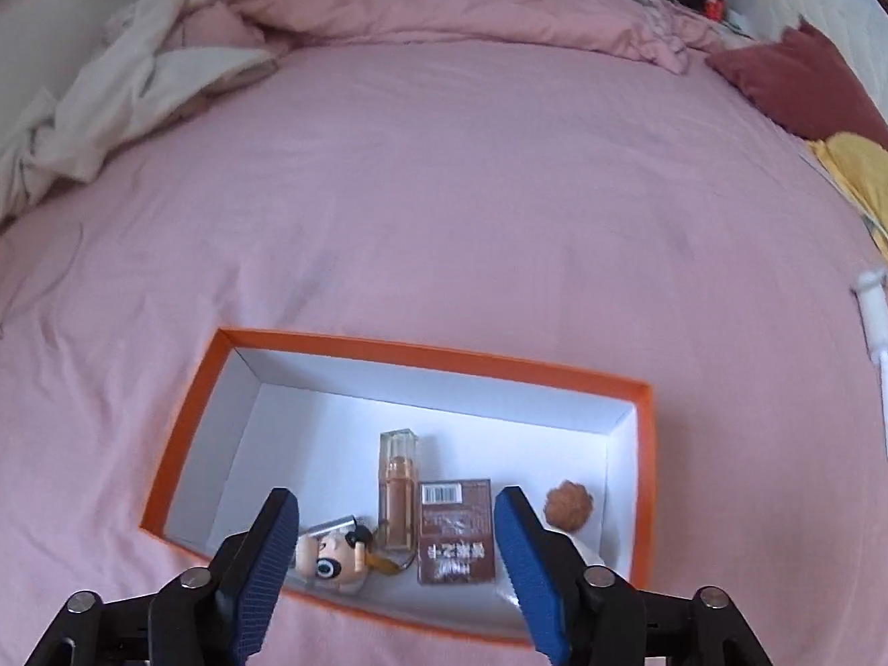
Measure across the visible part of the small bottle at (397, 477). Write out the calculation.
Actual span ≈ 7.3 cm
Opposite edges: (394, 559), (400, 429)
Apparent span = √((400 - 394)² + (559 - 429)²) = 130 px
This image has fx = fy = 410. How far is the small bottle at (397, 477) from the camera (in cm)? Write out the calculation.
Distance from the camera = focal length · actual span / apparent span = 410 · 7.3 / 130 = 23.0 cm
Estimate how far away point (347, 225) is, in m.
0.341
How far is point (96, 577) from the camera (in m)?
0.219
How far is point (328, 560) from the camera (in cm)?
19.4
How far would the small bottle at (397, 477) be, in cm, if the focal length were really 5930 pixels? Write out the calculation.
Distance from the camera = focal length · actual span / apparent span = 5930 · 7.3 / 130 = 333.0 cm
